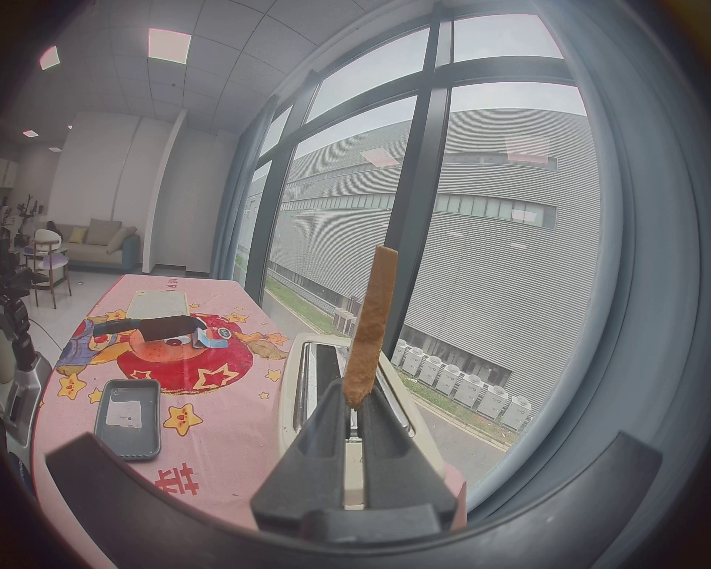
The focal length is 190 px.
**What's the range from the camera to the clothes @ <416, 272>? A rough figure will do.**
clothes not visible

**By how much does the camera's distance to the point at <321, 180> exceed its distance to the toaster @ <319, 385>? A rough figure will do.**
1.00 meters

